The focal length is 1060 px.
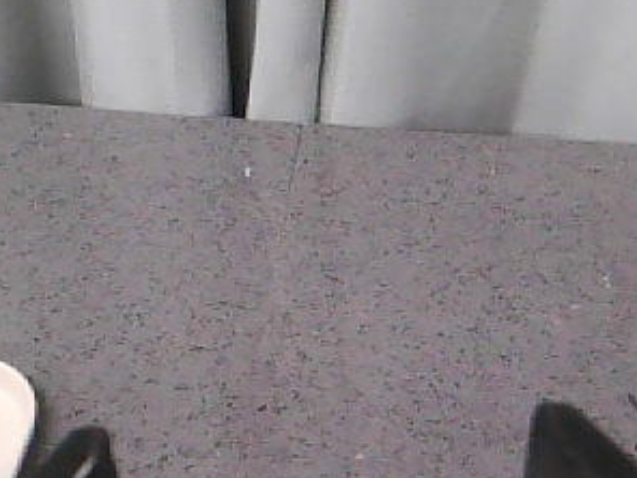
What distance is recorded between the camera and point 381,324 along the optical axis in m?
0.50

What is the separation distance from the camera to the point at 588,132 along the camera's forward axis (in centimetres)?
63.7

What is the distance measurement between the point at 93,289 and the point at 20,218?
6.9 centimetres

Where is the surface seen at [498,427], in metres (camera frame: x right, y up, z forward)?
(0.077, -0.080, 0.455)

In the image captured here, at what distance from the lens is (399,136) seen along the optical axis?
1.990ft

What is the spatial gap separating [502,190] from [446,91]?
7.8cm

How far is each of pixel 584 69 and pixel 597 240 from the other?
121 millimetres

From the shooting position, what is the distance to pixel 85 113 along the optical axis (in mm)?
618

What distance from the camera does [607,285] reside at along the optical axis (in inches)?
20.45

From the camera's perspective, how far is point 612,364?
18.98 inches

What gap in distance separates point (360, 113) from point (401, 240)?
0.10m

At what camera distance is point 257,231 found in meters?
0.54

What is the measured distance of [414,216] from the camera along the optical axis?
1.819 ft

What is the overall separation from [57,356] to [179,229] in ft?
0.32

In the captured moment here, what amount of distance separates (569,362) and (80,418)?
0.22m

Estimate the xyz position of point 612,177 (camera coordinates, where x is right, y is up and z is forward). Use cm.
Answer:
(16.1, 3.4, 58.2)

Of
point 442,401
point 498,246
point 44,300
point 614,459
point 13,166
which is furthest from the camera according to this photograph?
point 13,166

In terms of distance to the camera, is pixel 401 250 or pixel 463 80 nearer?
pixel 401 250

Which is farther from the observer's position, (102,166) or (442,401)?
(102,166)

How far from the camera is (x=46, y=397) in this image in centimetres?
46.2

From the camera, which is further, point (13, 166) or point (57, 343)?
point (13, 166)

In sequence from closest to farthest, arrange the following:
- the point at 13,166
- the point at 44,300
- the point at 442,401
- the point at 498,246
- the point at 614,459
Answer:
the point at 614,459, the point at 442,401, the point at 44,300, the point at 498,246, the point at 13,166

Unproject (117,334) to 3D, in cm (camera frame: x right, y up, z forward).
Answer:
(-9.3, -4.4, 48.9)
